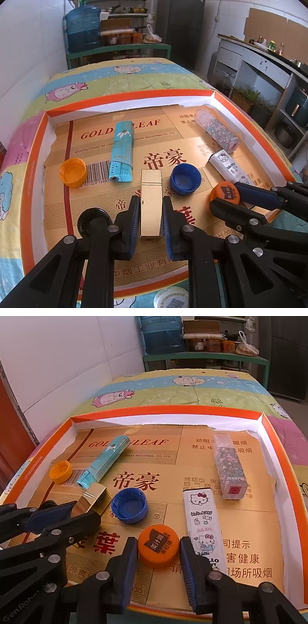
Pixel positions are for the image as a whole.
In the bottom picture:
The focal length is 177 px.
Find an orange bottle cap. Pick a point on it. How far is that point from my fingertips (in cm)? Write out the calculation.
Where the fingertips would meet: at (161, 545), depth ≈ 12.9 cm
Orange bottle cap: at (158, 545), depth ≈ 11.6 cm
Forward = object depth − fingertip depth = 11.6 − 12.9 = -1.3 cm
Right of the fingertips ≈ -0.2 cm
Down from the fingertips ≈ -0.3 cm
Total distance = √(forward² + right² + down²) = √((-1.3)² + (-0.2)² + (-0.3)²) = 1.3 cm
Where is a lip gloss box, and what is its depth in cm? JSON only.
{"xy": [229, 465], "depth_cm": 14.7}
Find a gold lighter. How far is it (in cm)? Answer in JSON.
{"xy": [95, 494], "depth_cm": 15.0}
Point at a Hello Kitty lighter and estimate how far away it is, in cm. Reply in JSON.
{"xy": [203, 525], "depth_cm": 12.6}
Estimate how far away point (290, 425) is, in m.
0.22
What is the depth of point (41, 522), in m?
0.12
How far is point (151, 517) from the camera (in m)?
0.15
